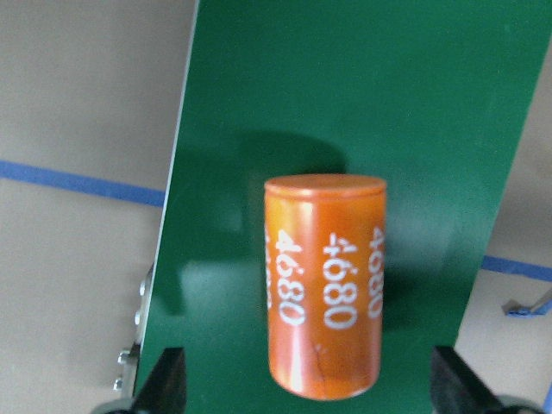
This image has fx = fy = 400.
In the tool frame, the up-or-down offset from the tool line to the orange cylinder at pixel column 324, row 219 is 2.2 inches up.
